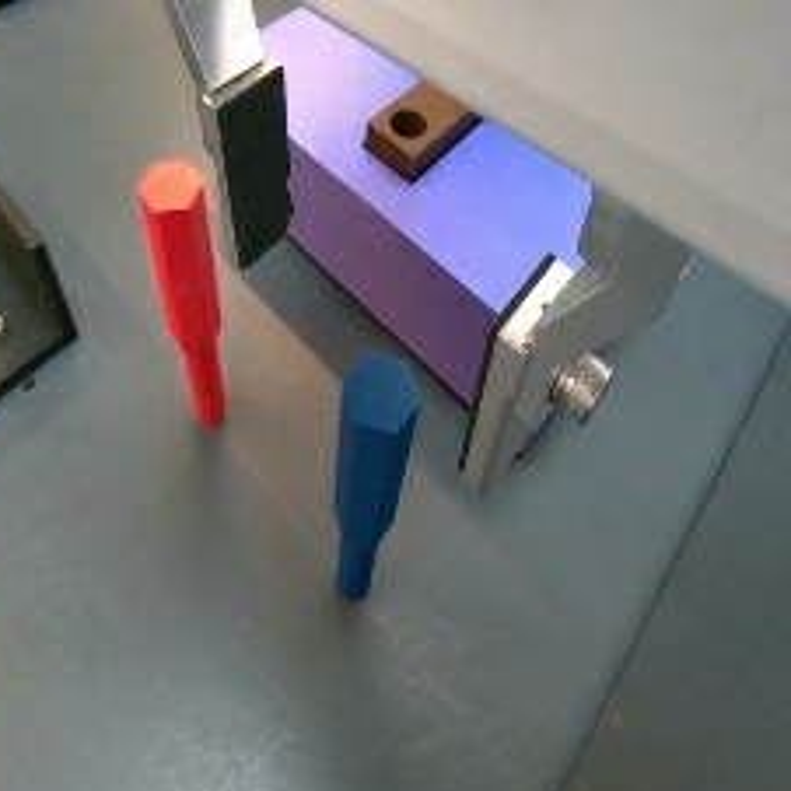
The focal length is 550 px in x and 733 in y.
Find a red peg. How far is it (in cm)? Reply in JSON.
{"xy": [173, 194], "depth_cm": 18.7}
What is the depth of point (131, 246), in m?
0.318
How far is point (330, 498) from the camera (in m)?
0.254
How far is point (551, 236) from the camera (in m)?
0.256
